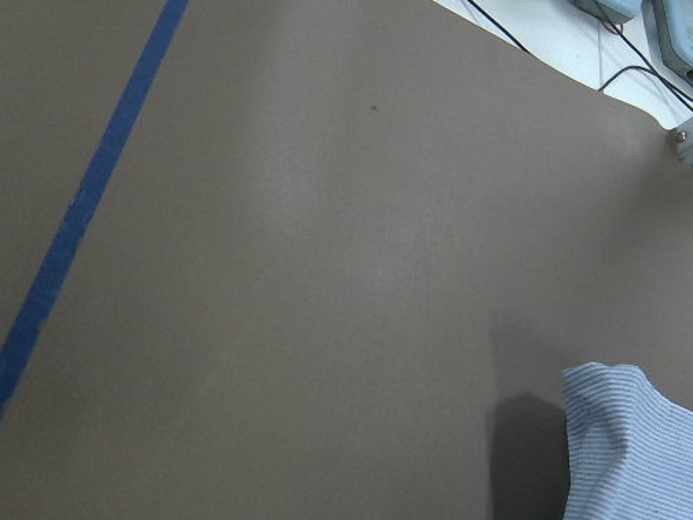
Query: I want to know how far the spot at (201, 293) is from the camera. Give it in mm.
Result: 279 mm.
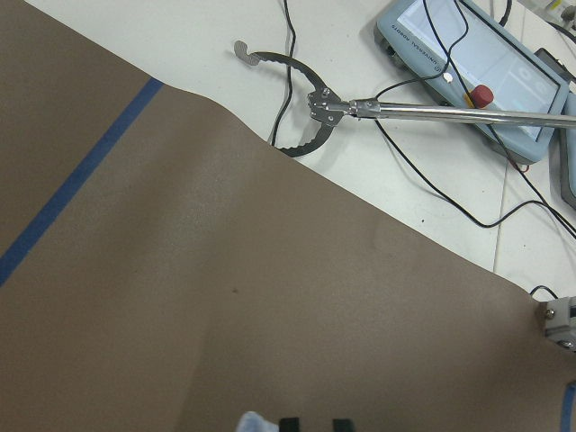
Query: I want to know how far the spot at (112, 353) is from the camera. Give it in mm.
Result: 230 mm.
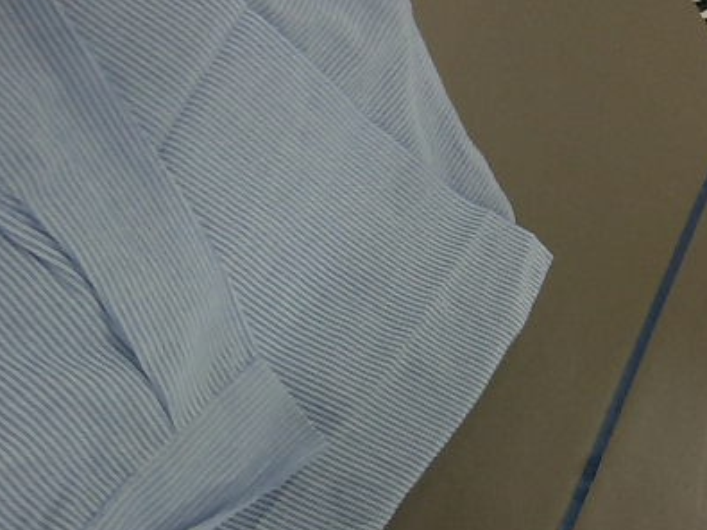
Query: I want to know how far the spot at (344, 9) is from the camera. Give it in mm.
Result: 335 mm.
